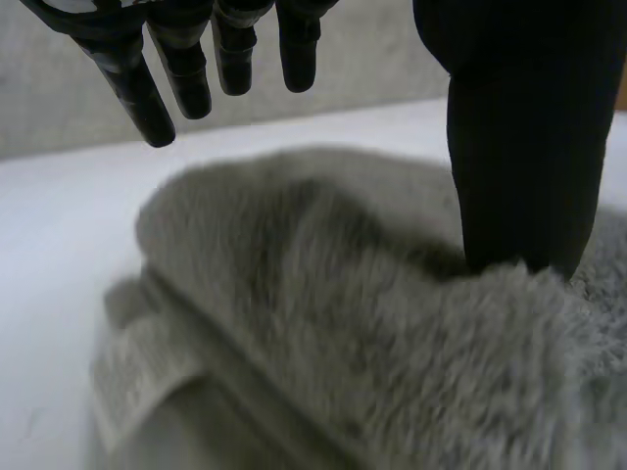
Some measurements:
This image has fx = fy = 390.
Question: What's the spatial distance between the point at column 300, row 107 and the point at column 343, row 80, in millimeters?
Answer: approx. 100 millimeters

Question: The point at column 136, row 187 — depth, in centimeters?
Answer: approx. 40 centimeters

